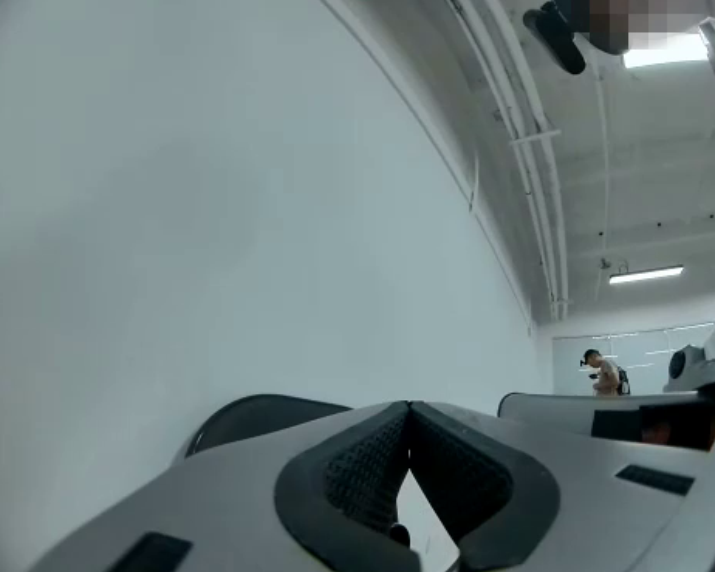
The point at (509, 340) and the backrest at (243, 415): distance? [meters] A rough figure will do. 1.9 meters
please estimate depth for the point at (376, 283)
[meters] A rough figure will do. 0.6 meters
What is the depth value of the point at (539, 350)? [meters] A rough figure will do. 3.2 meters
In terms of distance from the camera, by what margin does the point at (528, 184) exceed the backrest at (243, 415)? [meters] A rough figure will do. 1.1 meters
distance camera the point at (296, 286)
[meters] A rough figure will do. 0.5 meters
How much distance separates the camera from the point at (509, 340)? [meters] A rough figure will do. 1.6 meters
